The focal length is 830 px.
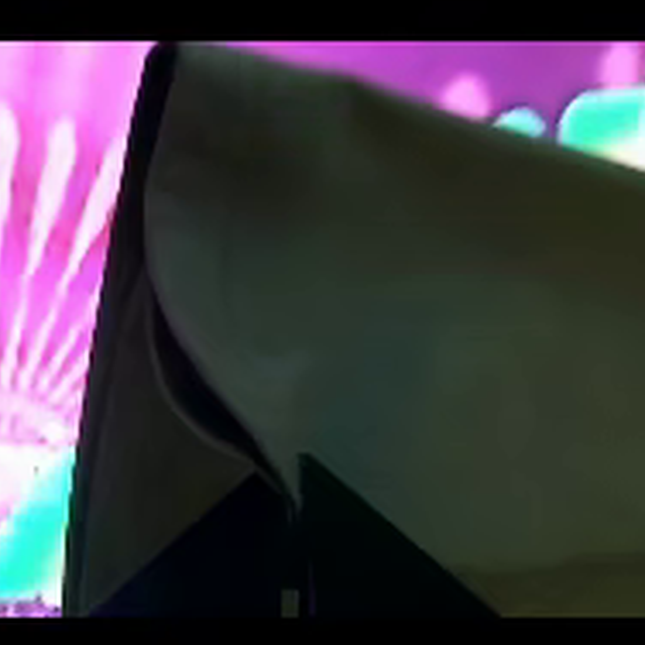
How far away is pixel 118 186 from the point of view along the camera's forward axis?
0.23 meters

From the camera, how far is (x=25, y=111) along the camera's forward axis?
219 mm

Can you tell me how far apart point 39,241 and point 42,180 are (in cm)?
1.7

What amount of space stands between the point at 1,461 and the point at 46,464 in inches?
0.51

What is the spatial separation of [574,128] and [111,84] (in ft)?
0.53

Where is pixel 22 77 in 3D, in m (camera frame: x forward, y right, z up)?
(0.217, -0.080, 0.065)

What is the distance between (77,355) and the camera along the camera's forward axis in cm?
24.0

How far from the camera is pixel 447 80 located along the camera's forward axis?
269 mm

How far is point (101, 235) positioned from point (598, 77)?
0.18m

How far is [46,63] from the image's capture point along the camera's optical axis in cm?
21.9

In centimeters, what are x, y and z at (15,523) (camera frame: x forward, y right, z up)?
(24.4, -9.3, -6.1)

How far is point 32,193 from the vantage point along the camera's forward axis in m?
0.23

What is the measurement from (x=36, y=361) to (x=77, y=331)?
0.01m

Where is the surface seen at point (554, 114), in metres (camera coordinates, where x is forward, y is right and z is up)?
(0.289, 0.079, 0.071)

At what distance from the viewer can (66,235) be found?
9.09 inches

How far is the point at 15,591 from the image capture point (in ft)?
0.82

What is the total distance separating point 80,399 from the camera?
243 mm

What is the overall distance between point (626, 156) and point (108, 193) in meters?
0.19
